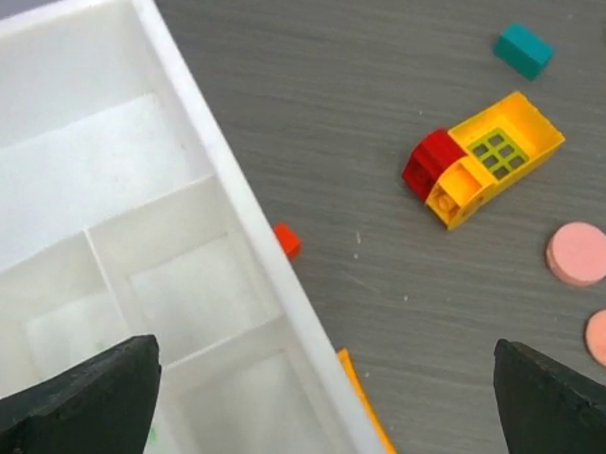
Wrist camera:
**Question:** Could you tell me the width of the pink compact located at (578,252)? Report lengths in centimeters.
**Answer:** About 5.4 cm.

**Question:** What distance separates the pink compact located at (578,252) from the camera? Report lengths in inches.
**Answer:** It's roughly 19.3 in from the lens.

